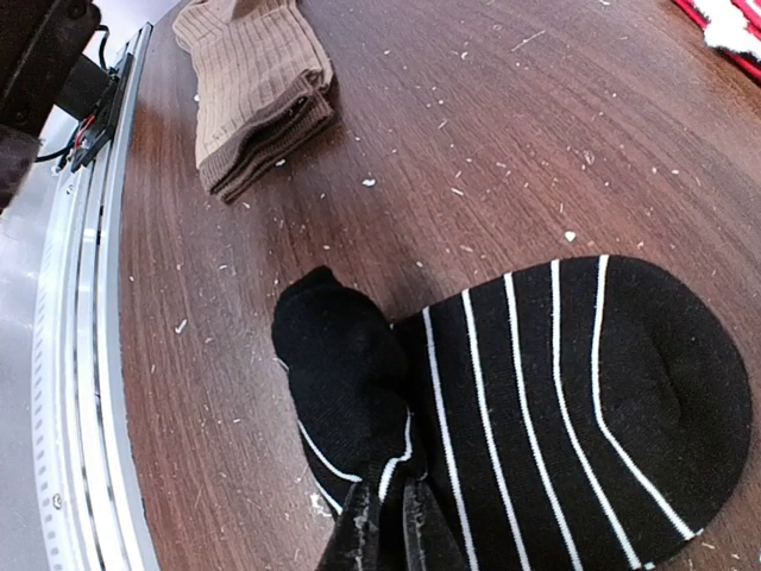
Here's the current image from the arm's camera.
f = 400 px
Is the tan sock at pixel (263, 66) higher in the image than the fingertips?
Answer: Yes.
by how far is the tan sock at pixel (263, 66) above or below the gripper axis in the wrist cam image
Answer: Shift 12.0 centimetres up to line up.
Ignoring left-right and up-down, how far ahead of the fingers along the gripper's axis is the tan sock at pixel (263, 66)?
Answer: Still 16.8 centimetres.
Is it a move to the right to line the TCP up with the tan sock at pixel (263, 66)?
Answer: No.
